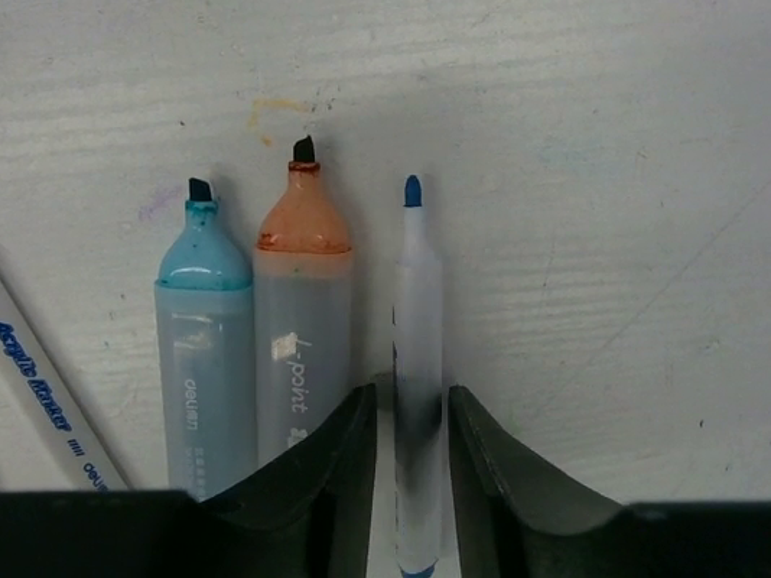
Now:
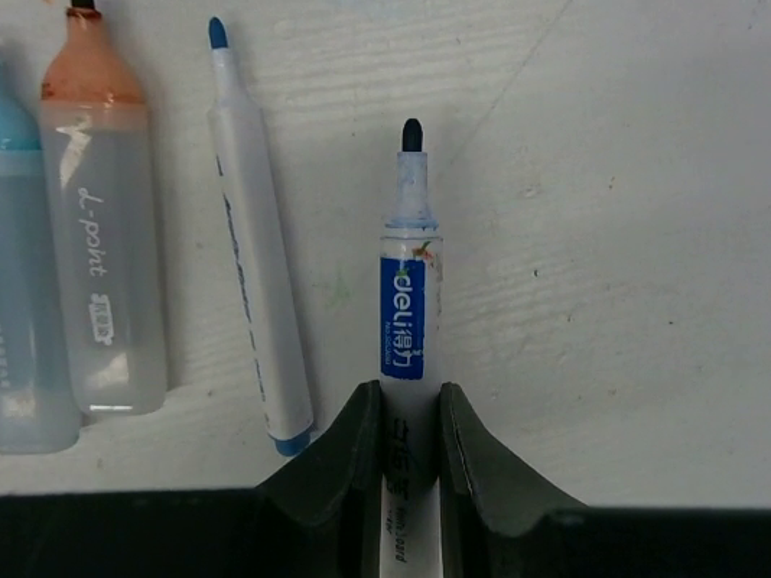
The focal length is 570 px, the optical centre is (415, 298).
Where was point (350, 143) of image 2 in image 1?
[540, 293]
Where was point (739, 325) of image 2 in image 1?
out of view
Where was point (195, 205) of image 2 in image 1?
[381, 340]
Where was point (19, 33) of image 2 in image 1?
[237, 173]
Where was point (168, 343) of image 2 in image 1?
hidden
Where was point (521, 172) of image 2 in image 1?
[703, 330]
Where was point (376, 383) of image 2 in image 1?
hidden
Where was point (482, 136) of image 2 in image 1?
[671, 294]
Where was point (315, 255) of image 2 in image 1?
[490, 392]
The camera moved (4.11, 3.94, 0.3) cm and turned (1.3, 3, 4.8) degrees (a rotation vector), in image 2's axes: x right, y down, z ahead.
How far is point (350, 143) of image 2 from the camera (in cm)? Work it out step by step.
Same point in image 1: (540, 293)
Lens distortion: small
Corrected for the turn = (540, 293) rotated by (-1.3, -3, -4.8) degrees = (509, 297)
Disparity in x = 509 − 350 = 159 px
Pixels from centre = 509 − 415 = 94 px
Depth = (focal length × move right − pixels from centre × move ahead) / disparity = (570 × 4.11 − 94 × 0.3) / 159 = (2342.7 − 28.2) / 159 = 2314.5 / 159 = 14.6 cm
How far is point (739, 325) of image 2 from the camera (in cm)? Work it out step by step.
Same point in image 1: out of view, so can't triangulate
Estimated depth ≈ 16.8 cm
